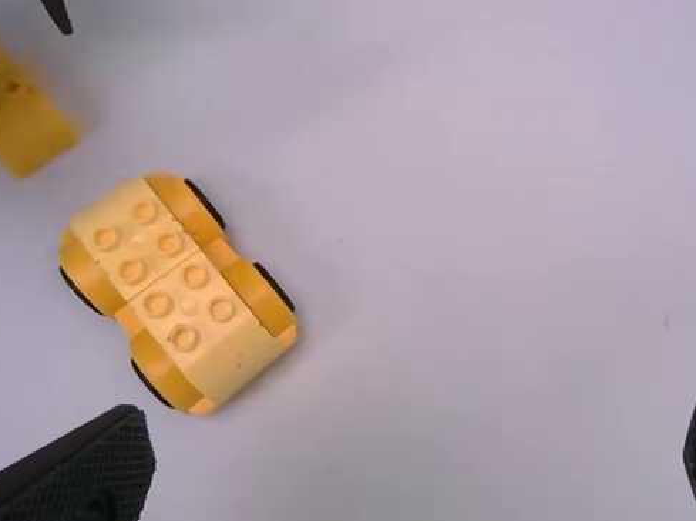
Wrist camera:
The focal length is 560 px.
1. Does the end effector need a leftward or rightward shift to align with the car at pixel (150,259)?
My answer: left.
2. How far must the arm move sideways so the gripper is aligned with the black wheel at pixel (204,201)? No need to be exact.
Best guess: 9 centimeters to the left.
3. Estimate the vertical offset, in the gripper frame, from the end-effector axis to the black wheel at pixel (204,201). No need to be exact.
Move 2 centimeters down.
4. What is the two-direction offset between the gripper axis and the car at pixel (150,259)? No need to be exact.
Move the gripper 10 centimeters to the left and 3 centimeters down.
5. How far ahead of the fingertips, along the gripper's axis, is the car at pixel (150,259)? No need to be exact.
Around 11 centimeters to go.
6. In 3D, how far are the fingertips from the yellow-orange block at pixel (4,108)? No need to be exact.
About 24 centimeters.
